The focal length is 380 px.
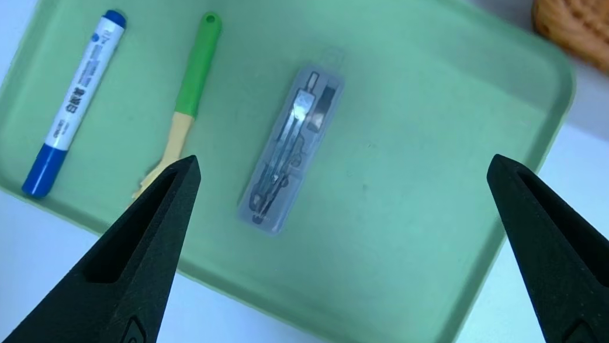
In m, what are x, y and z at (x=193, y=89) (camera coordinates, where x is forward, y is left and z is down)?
(0.275, 0.080, -0.058)

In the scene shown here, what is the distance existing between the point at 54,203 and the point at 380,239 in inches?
9.76

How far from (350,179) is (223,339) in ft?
0.515

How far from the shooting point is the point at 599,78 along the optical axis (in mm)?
285

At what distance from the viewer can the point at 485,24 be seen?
0.923 feet

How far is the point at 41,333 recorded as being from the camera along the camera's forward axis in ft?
0.201

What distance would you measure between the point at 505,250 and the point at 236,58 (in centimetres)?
25.1

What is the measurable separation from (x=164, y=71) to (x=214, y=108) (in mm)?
46

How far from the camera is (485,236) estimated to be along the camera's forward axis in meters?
0.284

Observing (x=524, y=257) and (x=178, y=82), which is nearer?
(x=524, y=257)

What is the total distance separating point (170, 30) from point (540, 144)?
290mm

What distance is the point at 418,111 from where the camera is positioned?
0.285 meters

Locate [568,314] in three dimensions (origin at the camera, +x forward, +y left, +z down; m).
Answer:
(0.078, -0.056, 0.030)

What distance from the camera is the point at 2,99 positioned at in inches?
11.20

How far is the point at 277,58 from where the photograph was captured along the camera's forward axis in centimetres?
28.6

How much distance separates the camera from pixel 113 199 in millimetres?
287

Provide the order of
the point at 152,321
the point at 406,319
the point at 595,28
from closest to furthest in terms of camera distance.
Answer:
the point at 152,321 → the point at 595,28 → the point at 406,319

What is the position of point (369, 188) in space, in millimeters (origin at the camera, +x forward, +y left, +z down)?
(285, -49, 13)

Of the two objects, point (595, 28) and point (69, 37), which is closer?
point (595, 28)

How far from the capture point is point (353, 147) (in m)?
0.286

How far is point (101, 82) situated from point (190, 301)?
17.8 cm

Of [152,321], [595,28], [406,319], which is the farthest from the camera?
[406,319]

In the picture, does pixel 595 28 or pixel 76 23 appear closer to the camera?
pixel 595 28
